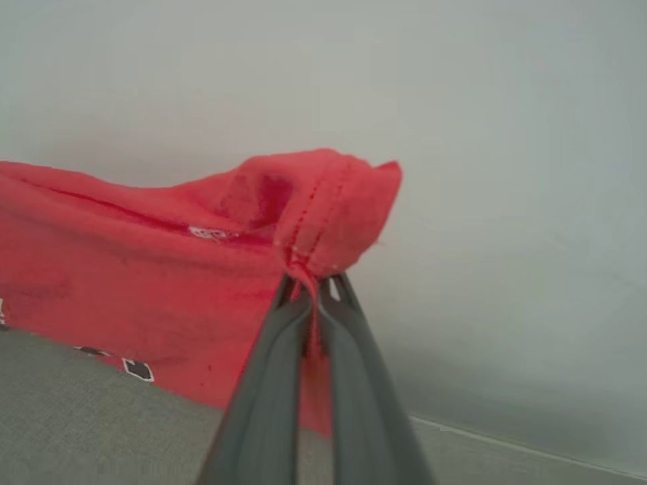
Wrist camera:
The distance between the camera and the point at (66, 89) comes out to 0.267m.
Of the two, the point at (598, 393) and the plain pale wall near (553, 169), the one nearest the camera is the plain pale wall near (553, 169).
A straight line from the point at (135, 26) to the plain pale wall near (553, 169) would be 0.314m long.
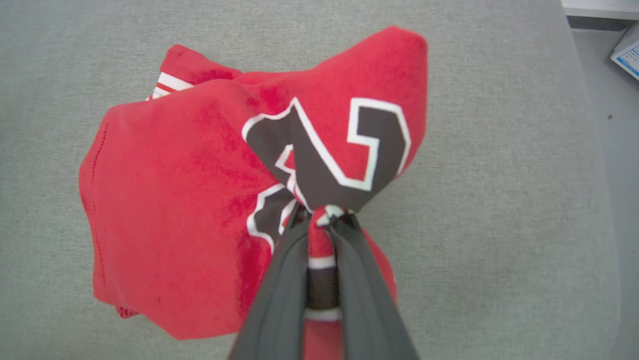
The distance between the camera and the point at (53, 321) comes out to 0.181m.
Of the two, the point at (436, 16) and the point at (218, 340), the one nearest the camera is the point at (218, 340).
A straight line from the point at (83, 101) to the point at (477, 56) would be 0.336m long.
